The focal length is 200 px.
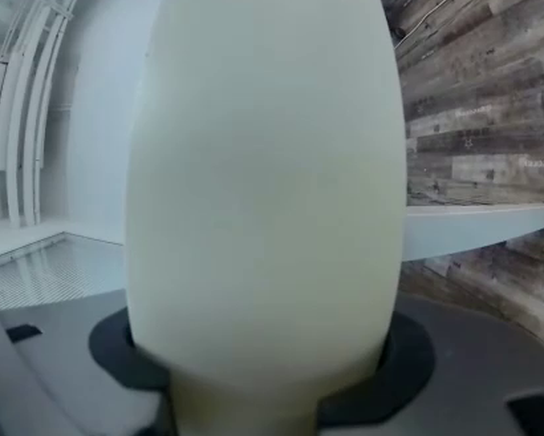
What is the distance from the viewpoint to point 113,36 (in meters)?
1.04

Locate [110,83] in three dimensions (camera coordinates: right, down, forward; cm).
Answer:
(-140.0, -110.2, 115.6)

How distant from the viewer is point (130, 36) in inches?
41.71

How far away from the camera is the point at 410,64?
2.644 ft

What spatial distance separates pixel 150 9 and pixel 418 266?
2.75 m

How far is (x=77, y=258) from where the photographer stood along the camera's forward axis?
0.99 m

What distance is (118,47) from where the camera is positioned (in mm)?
1075

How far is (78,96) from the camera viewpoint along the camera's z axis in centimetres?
115.3

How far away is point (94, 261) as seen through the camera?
1028 millimetres

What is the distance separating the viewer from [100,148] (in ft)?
4.22

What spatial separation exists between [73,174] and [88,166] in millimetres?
221

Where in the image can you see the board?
[267, 126]

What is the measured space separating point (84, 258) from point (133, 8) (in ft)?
7.31

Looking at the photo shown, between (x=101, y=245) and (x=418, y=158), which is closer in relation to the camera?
(x=418, y=158)

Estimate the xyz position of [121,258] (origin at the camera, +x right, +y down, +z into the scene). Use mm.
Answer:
(-972, 306, 1132)

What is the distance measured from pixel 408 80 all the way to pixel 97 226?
2568 mm
